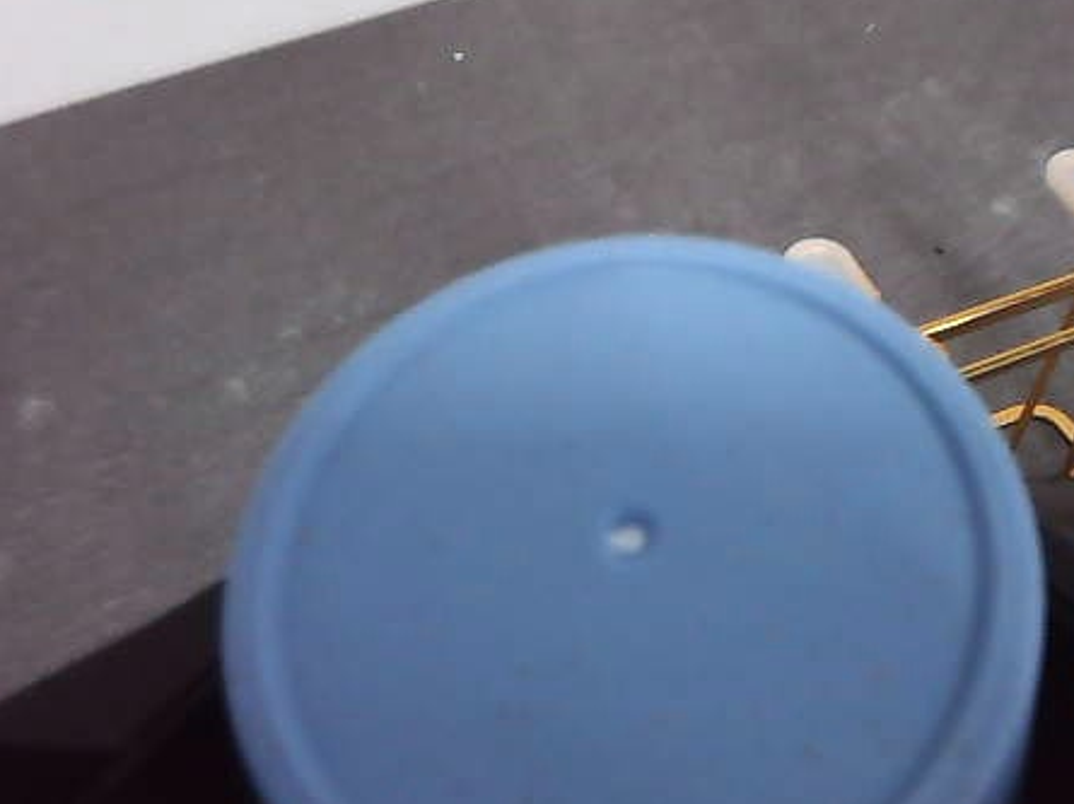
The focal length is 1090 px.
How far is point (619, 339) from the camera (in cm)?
8.8
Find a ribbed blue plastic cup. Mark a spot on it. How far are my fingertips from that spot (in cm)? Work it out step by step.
Where the fingertips would meet: pixel (666, 517), depth ≈ 13.3 cm
Ribbed blue plastic cup: pixel (635, 571), depth ≈ 7.4 cm
Ahead = object depth - fingertip depth = 7.4 - 13.3 = -5.9 cm
Right of the fingertips ≈ -0.2 cm
Down from the fingertips ≈ -0.8 cm
Straight-line distance = √(ahead² + right² + down²) = √((-5.9)² + (-0.2)² + (-0.8)²) = 6.0 cm
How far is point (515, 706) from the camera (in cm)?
6.7
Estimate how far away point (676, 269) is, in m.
0.09
